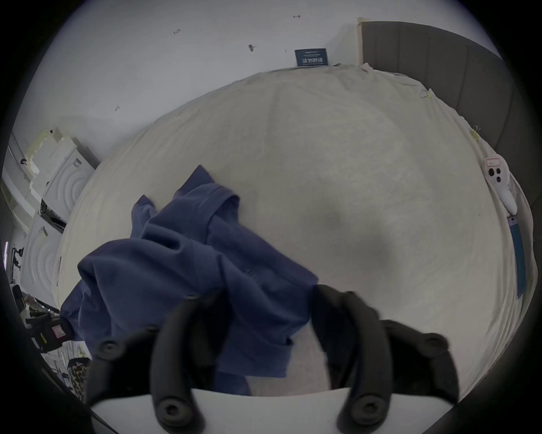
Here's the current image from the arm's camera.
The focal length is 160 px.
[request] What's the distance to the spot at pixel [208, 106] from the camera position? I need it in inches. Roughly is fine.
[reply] About 17 inches.
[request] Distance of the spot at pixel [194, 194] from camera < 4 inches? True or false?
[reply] False
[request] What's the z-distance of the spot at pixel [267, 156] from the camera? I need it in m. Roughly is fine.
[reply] About 0.21 metres.
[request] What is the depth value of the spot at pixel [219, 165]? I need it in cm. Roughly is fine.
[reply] 22 centimetres or so.
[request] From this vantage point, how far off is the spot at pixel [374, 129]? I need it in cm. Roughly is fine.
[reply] Estimated at 19 centimetres.
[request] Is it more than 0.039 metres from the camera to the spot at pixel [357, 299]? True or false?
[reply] True
